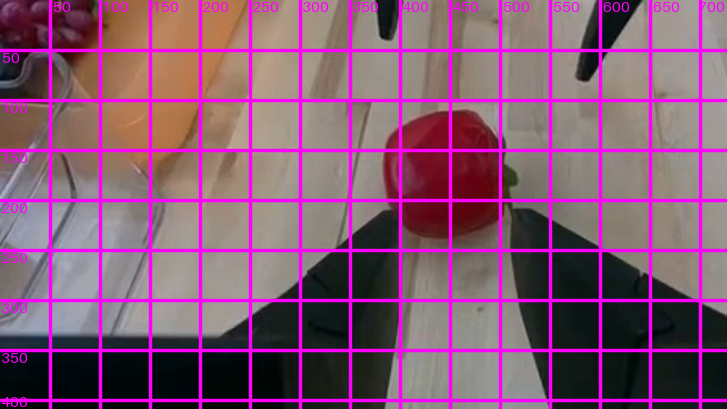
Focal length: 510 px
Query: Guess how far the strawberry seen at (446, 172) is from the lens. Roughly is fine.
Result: 0.23 m
